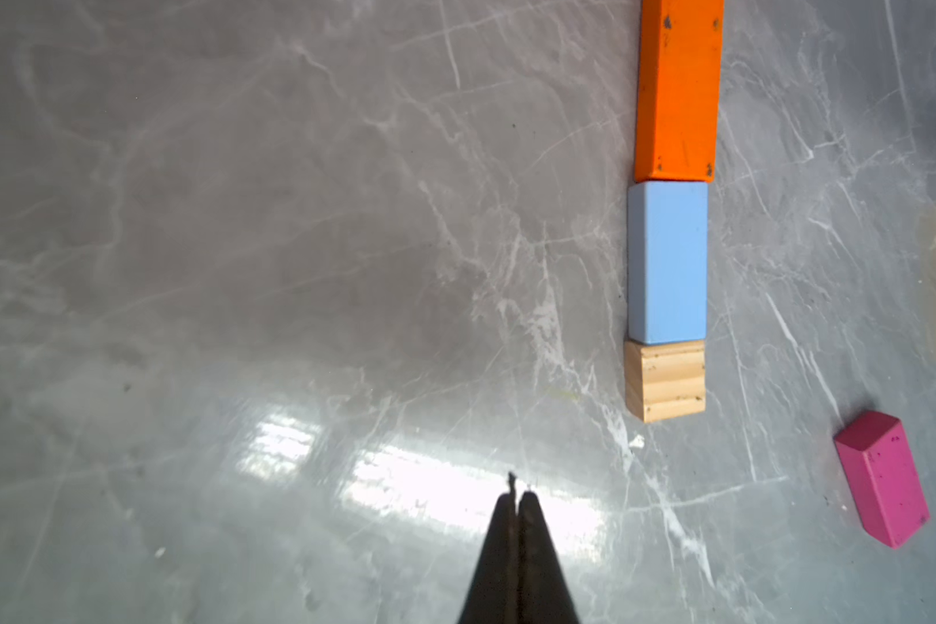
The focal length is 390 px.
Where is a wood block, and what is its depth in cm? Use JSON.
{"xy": [664, 371], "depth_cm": 15.8}
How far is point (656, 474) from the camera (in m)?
0.178
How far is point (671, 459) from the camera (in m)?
0.179
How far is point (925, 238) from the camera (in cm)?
21.0
